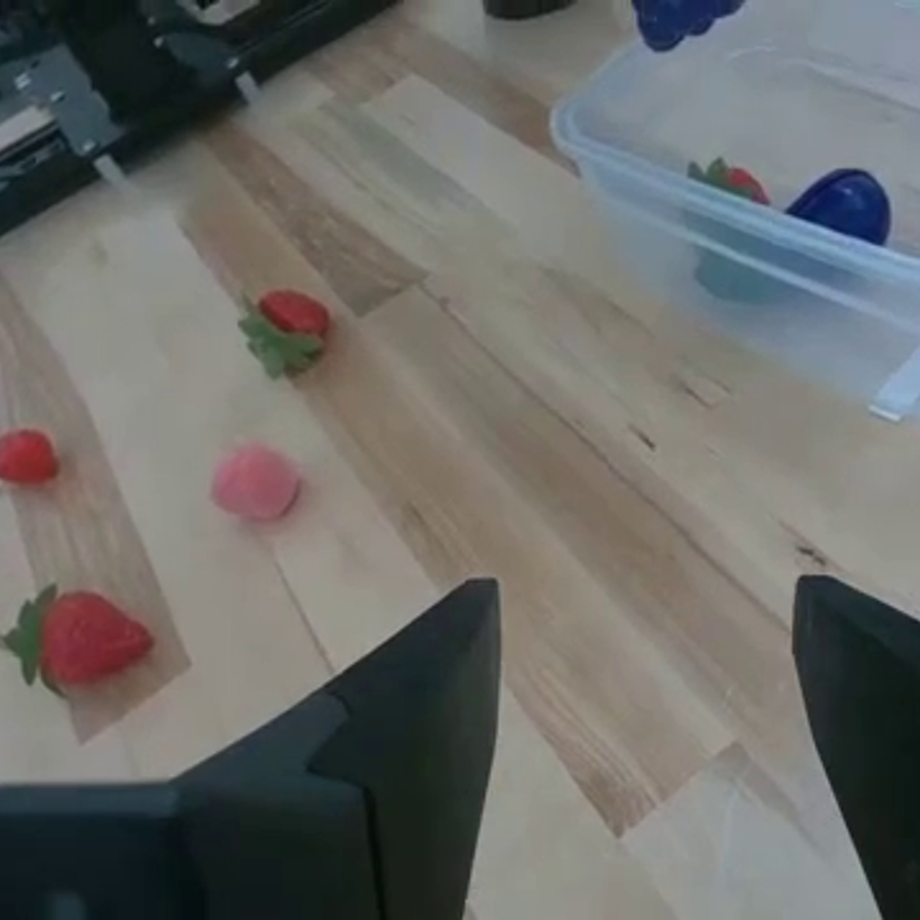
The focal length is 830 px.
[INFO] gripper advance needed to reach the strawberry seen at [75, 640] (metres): 0.157
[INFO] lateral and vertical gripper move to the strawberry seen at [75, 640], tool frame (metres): 0.187 to the left, 0.106 down
